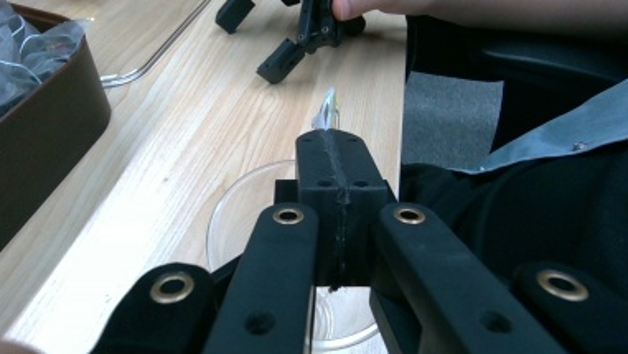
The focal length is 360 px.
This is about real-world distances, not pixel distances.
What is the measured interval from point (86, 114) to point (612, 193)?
31.9 cm

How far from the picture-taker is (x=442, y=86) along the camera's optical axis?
1.42 m

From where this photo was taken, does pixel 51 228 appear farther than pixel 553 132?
No

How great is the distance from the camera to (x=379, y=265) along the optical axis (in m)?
0.08

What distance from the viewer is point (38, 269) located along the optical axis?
0.629ft

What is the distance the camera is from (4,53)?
0.20 metres

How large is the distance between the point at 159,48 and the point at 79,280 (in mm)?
226

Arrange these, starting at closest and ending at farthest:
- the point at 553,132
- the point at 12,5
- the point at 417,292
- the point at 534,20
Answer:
the point at 417,292, the point at 12,5, the point at 553,132, the point at 534,20

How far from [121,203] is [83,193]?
0.03 meters

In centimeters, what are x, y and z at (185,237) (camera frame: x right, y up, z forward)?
(-7.9, -3.7, 21.7)

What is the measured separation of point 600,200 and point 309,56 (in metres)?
0.26

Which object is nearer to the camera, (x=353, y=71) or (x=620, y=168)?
(x=620, y=168)

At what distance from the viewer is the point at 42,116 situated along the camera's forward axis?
0.645 feet

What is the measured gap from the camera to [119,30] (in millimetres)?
338

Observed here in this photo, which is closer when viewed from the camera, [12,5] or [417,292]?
[417,292]

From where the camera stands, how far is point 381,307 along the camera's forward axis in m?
0.08

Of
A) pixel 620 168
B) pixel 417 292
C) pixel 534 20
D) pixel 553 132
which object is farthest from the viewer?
pixel 534 20

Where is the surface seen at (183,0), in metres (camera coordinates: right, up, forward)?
(-0.146, 0.197, 0.390)

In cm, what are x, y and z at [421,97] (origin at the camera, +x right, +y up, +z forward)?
(40.1, 29.7, 135.1)

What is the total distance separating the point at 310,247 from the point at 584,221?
0.20 meters

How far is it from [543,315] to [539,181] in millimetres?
236

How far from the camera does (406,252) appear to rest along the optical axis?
0.07 meters

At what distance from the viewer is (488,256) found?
247 millimetres
